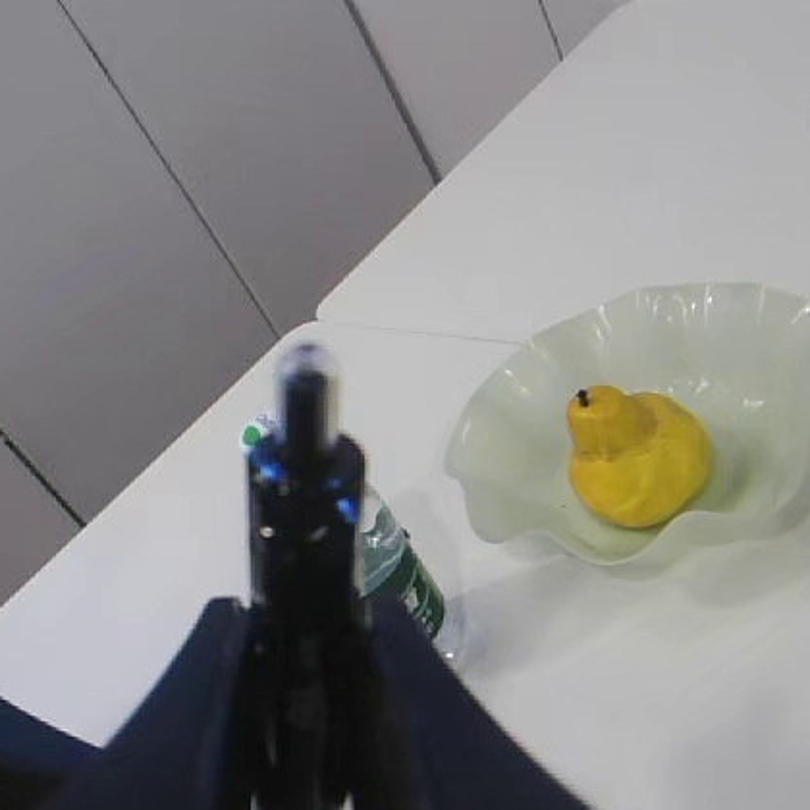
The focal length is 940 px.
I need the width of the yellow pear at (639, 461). 7.1cm
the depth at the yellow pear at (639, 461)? 49.4cm
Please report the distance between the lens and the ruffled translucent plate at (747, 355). 55.5cm
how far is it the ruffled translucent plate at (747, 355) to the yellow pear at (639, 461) 11.9cm
